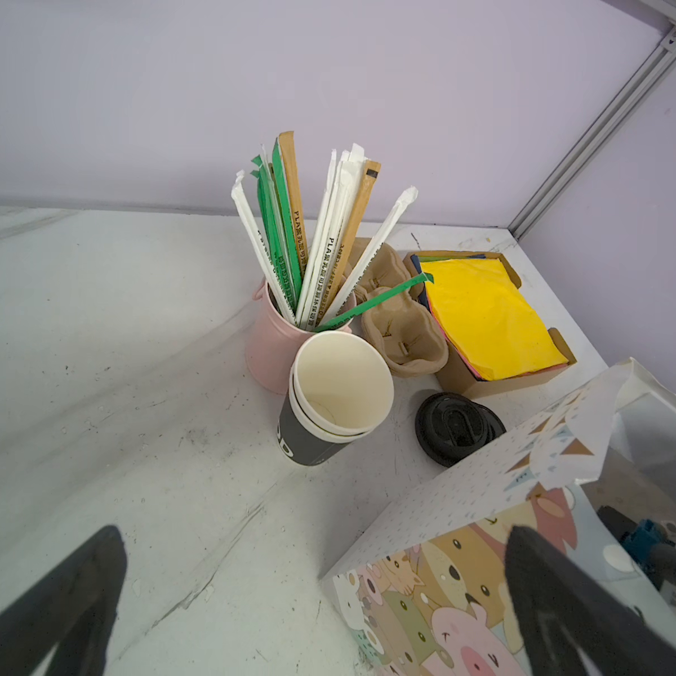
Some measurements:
Query: How far does the TCP still need to travel forward to reach the level of the loose black lid?
Result: about 29.1 cm
Query: Is the bag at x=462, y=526 to the gripper's left or to its right?
Result: right
Query: Is the separation between the pink straw holder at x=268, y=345 and the tool tip below 12 cm?
Result: nope
Query: What forward distance along the gripper's pointing direction separates the fingertips from the bag?
Result: about 5.8 cm
